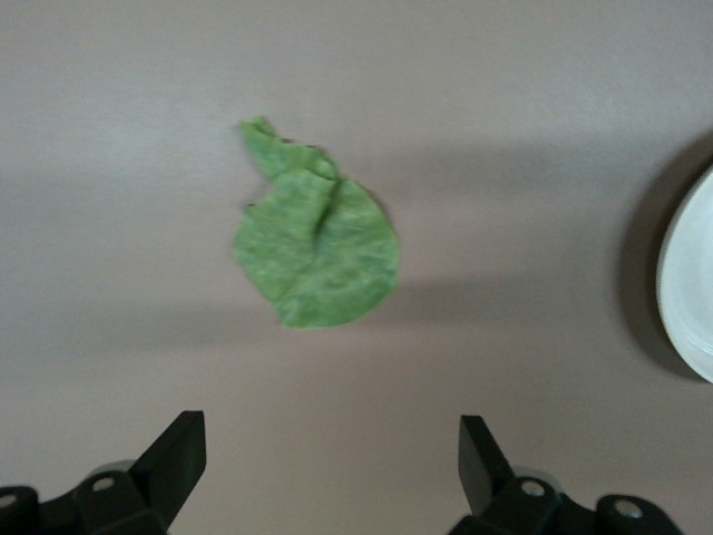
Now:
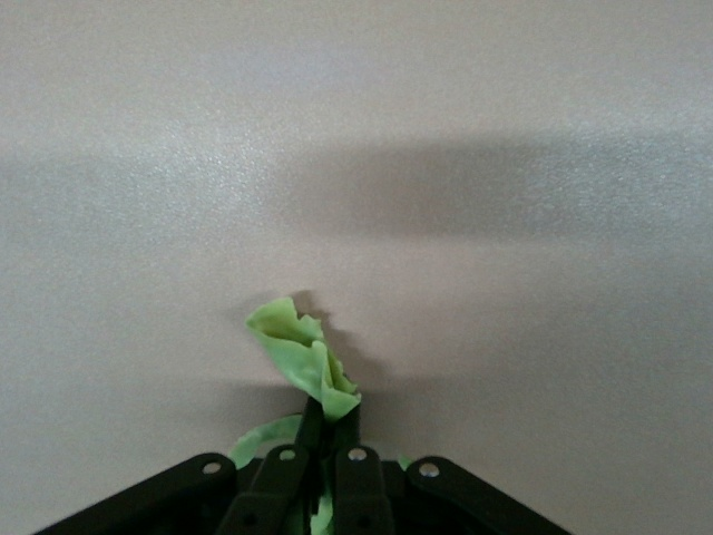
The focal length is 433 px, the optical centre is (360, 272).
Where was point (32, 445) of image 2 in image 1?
[118, 220]
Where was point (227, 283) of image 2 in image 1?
[229, 113]
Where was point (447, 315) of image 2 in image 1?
[350, 127]
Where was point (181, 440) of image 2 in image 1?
[205, 212]
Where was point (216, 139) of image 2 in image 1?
[219, 29]
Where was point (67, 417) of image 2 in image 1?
[138, 201]
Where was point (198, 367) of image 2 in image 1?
[214, 165]
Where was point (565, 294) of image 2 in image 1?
[412, 112]
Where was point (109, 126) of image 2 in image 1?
[158, 22]
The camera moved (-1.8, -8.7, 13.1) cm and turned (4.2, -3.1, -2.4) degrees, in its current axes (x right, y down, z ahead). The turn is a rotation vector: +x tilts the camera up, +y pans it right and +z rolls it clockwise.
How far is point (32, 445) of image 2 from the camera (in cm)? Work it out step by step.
In image 1: (118, 220)
Lens distortion: small
Corrected for the turn = (118, 220) rotated by (-4.2, 3.1, 2.4) degrees = (151, 244)
Disparity in y = 244 - 445 = -201 px
Pixels from centre = 244 - 272 = -28 px
Depth = (focal length * move down - pixels from centre * move ahead) / disparity = (433 * (-8.7) - (-28) * 13.1) / (-201) = (-3767.1 - (-366.8)) / (-201) = -3400.3 / (-201) = 16.9 cm
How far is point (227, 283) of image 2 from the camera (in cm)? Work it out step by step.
In image 1: (229, 113)
Lens distortion: small
Corrected for the turn = (229, 113) rotated by (-4.2, 3.1, 2.4) degrees = (263, 145)
Disparity in y = 145 - 283 = -138 px
Pixels from centre = 145 - 272 = -127 px
Depth = (focal length * move down - pixels from centre * move ahead) / disparity = (433 * (-8.7) - (-127) * 13.1) / (-138) = (-3767.1 - (-1663.7)) / (-138) = -2103.4 / (-138) = 15.2 cm
